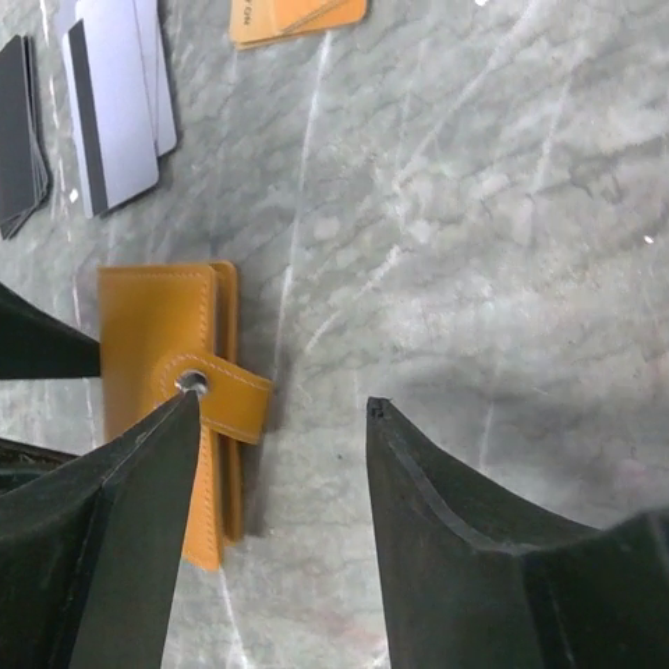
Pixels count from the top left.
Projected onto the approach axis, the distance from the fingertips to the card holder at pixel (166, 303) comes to 6 centimeters.
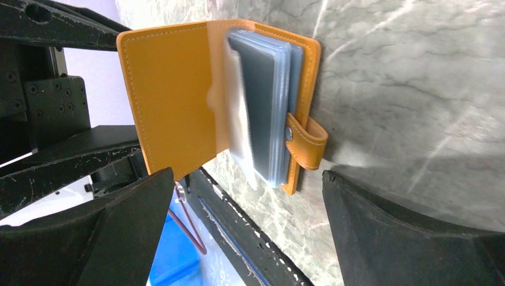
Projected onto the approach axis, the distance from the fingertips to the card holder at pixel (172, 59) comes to 5 centimeters.
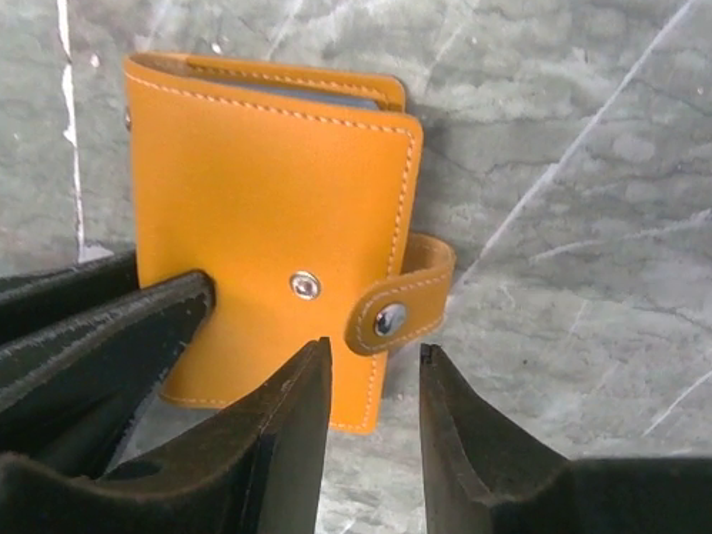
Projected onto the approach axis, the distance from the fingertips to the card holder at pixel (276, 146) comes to 4 centimeters.
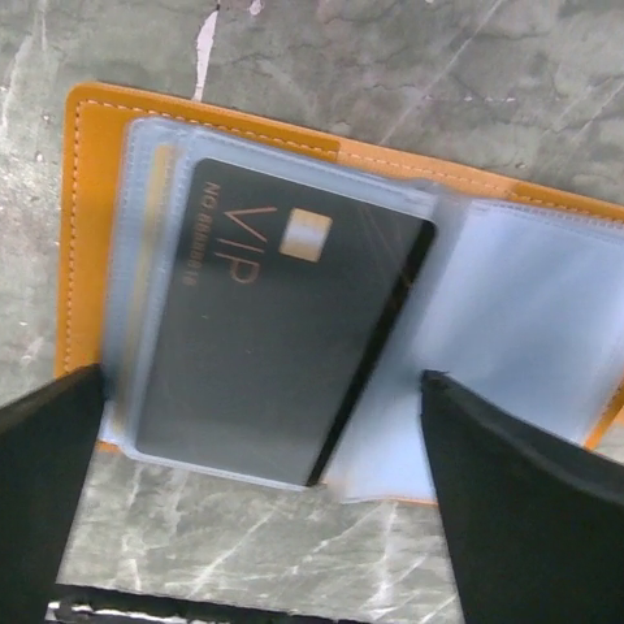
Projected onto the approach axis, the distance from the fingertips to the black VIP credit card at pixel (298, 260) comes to 1 centimeter.
